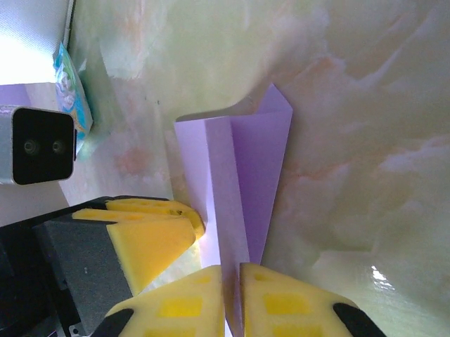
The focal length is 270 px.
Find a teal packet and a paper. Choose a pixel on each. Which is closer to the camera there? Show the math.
Teal packet: pixel (71, 96), depth ≈ 24.8 cm
Paper: pixel (232, 154), depth ≈ 9.9 cm
Depths: 9.9 < 24.8
Answer: paper
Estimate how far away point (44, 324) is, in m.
0.14
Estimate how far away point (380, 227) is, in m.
0.08
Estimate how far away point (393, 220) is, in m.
0.08
